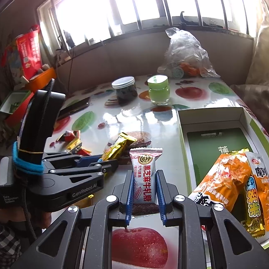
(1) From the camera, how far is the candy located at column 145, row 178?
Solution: 10.7 centimetres
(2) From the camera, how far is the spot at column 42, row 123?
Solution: 8.5 centimetres
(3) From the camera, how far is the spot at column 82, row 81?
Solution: 62.2 centimetres
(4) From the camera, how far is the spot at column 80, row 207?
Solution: 16.8 centimetres
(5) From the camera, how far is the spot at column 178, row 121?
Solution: 20.2 centimetres
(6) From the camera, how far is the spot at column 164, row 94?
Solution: 30.2 centimetres
